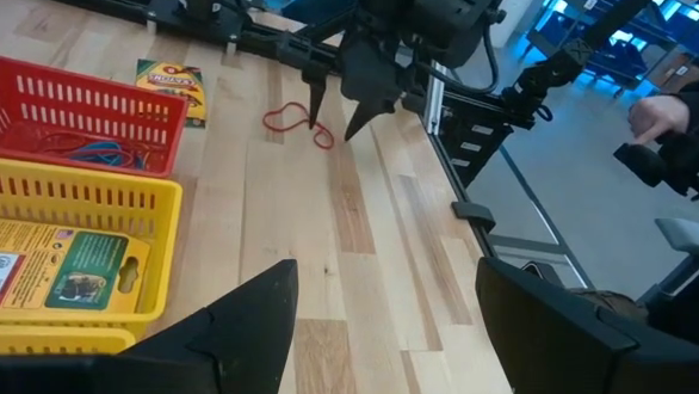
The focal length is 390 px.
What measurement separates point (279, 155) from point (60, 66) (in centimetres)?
25.6

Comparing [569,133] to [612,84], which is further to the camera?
[612,84]

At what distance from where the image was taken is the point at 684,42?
4.079 m

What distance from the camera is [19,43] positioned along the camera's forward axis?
0.433m

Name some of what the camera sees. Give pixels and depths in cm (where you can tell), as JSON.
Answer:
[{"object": "person", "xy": [662, 114], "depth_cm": 47.7}, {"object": "band", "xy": [292, 117]}]

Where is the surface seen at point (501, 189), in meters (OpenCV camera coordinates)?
(0.913, -0.046, 2.294)

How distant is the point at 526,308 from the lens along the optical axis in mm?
80

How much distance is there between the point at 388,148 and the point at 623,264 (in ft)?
7.374

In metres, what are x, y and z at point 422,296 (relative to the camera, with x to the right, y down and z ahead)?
(0.071, 0.096, 0.369)

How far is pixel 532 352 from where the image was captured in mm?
78

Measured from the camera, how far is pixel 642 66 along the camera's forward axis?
4188 millimetres

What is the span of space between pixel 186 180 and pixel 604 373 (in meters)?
0.372

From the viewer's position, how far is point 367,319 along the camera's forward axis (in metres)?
0.329

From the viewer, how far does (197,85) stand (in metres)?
0.475

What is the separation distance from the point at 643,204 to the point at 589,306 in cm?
352.5

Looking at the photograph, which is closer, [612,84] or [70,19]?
[70,19]

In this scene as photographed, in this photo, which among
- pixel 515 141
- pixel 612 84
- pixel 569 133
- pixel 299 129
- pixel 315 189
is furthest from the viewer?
pixel 612 84

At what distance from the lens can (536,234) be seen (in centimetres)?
206.8
